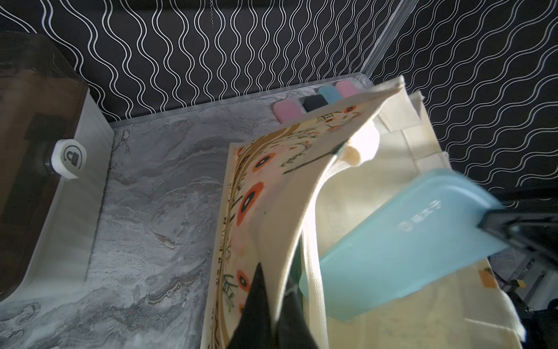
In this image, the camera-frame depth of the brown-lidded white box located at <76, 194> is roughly 12.0 inches.
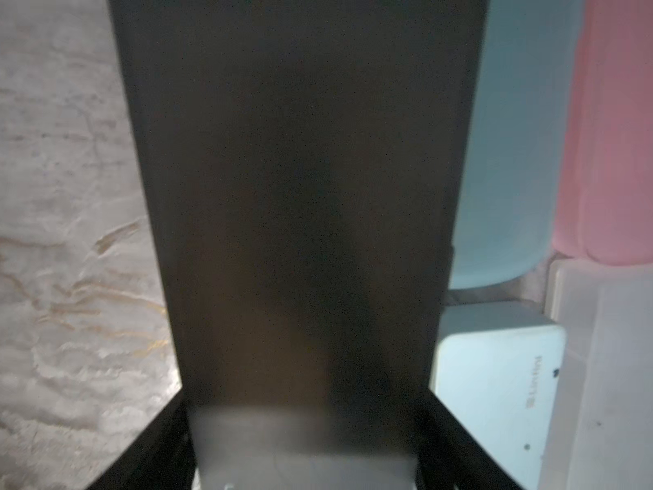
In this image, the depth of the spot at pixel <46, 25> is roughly 3.7 inches.
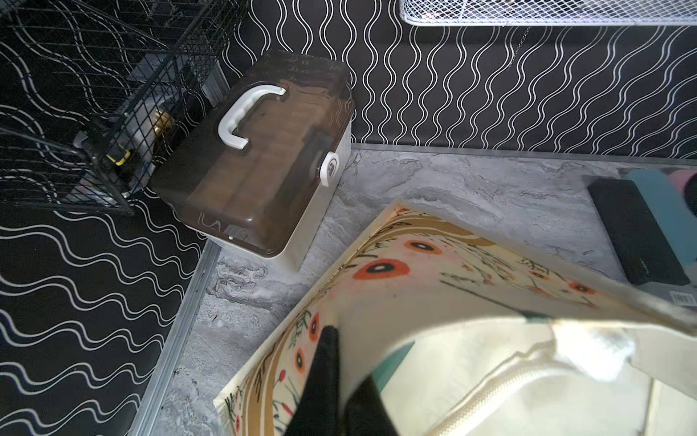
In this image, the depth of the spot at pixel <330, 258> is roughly 18.6 inches.
